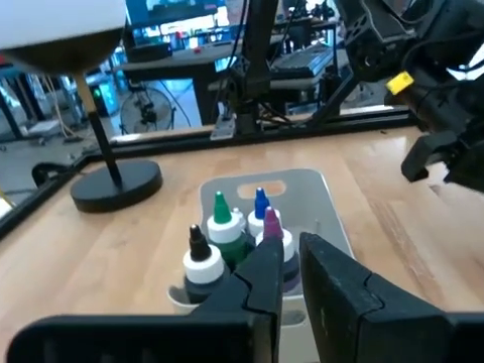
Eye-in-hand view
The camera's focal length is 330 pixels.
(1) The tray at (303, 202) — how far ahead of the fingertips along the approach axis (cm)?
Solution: 27.4
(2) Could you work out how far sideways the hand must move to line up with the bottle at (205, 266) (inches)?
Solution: left by 1.9
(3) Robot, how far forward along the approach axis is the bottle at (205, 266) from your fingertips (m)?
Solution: 0.106
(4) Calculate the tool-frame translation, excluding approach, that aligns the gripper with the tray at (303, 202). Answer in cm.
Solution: right by 4.4, down by 10.1
